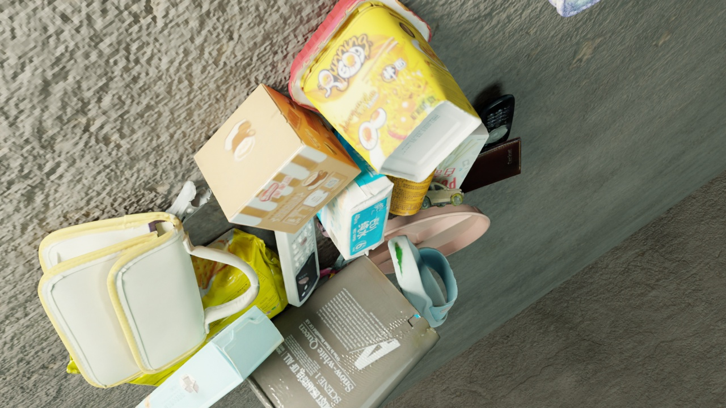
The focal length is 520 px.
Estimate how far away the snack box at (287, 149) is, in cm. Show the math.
Edge pixels: (222, 210), (320, 118)
Actual size ≈ 12.0 cm
Size in the image = √((320 − 222)² + (210 − 118)²) = 134 px
Distance from the camera = focal length × actual size ÷ size in the image = 520 × 12.0 ÷ 134 = 46.6 cm
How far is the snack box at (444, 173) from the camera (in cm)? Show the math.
Edge pixels: (392, 192), (487, 138)
Actual size ≈ 14.5 cm
Size in the image = √((487 − 392)² + (192 − 138)²) = 109 px
Distance from the camera = focal length × actual size ÷ size in the image = 520 × 14.5 ÷ 109 = 69.2 cm
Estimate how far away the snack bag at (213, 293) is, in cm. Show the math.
Edge pixels: (75, 374), (261, 238)
Actual size ≈ 27.4 cm
Size in the image = √((261 − 75)² + (374 − 238)²) = 230 px
Distance from the camera = focal length × actual size ÷ size in the image = 520 × 27.4 ÷ 230 = 61.9 cm
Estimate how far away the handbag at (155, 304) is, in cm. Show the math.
Edge pixels: (38, 289), (259, 289)
Actual size ≈ 20.5 cm
Size in the image = 259 − 38 = 221 px
Distance from the camera = focal length × actual size ÷ size in the image = 520 × 20.5 ÷ 221 = 48.2 cm
